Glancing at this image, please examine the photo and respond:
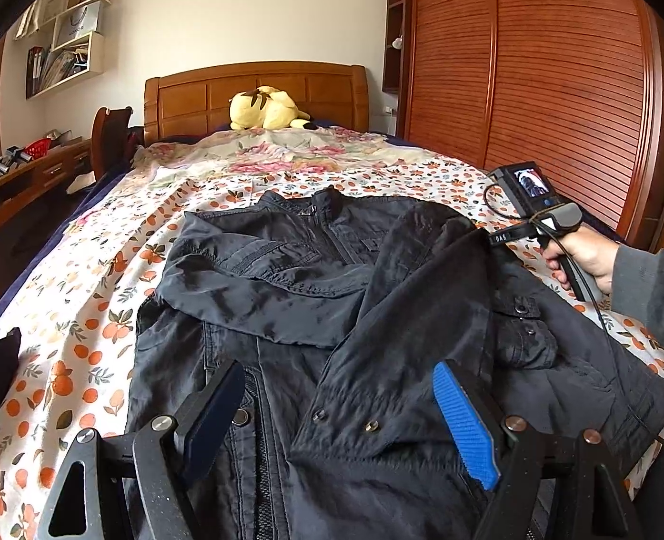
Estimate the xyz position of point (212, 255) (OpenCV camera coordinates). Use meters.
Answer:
(-0.164, -0.022, 0.382)

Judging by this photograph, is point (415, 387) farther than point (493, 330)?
No

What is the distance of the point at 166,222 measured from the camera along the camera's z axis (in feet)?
1.76

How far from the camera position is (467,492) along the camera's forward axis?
0.404 ft

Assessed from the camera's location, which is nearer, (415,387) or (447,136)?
(415,387)

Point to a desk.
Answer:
(22, 174)

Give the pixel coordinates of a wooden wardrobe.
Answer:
(537, 74)

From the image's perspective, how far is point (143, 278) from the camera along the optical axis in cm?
35.9

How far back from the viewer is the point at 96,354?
236mm

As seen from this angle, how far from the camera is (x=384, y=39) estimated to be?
1.61 m

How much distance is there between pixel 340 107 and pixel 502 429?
77.89 inches

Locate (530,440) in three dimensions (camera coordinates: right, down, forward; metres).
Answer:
(0.056, 0.047, 0.058)

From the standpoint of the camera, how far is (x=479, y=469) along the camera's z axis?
61 mm

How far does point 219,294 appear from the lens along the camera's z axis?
301 mm

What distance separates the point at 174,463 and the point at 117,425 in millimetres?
196

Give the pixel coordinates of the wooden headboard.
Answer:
(219, 85)

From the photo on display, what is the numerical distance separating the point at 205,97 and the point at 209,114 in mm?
118

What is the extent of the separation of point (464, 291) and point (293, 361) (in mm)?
183

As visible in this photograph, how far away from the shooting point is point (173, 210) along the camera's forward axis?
0.60m

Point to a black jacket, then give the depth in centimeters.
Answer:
[327,312], 29.3 centimeters

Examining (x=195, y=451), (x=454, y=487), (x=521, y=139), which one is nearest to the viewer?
(x=195, y=451)
